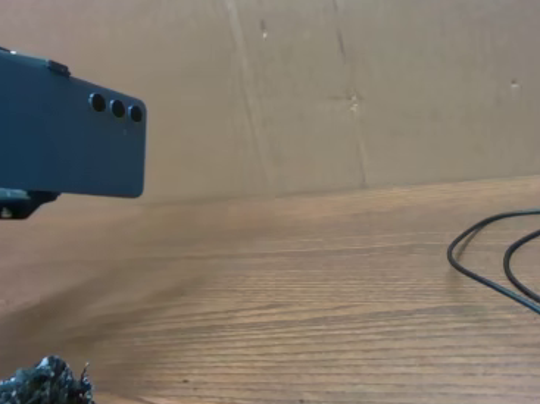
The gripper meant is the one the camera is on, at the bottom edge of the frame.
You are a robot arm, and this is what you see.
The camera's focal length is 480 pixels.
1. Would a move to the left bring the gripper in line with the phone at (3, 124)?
yes
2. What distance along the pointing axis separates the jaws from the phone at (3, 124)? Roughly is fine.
Approx. 18 centimeters.
